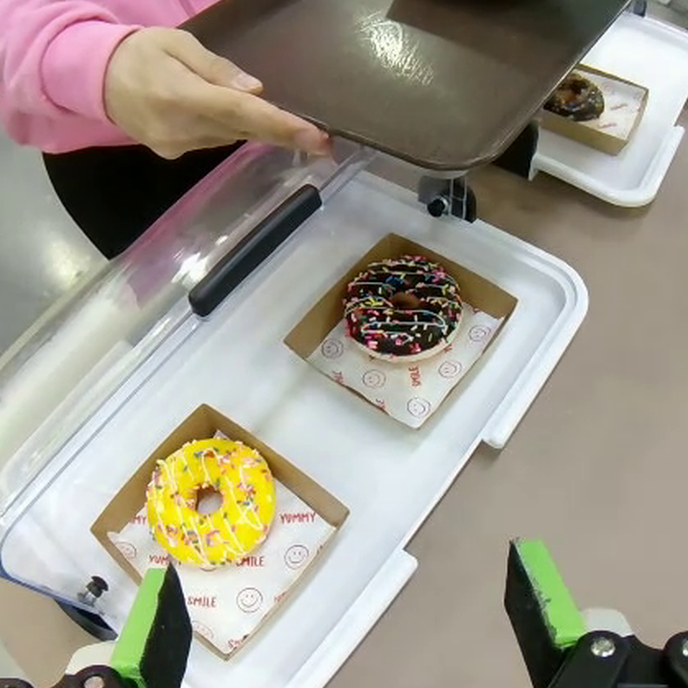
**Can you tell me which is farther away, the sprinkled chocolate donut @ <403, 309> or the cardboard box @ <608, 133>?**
cardboard box

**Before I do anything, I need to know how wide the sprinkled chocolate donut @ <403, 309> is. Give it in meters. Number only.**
0.091

